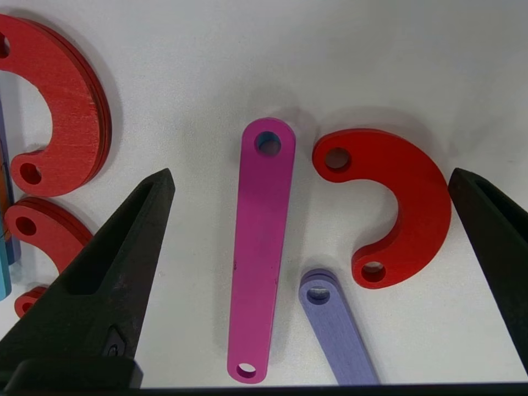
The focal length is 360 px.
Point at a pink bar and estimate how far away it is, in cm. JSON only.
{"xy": [265, 169], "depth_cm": 13.3}
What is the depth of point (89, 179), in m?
0.152
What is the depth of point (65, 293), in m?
0.074
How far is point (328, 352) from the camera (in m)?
0.169
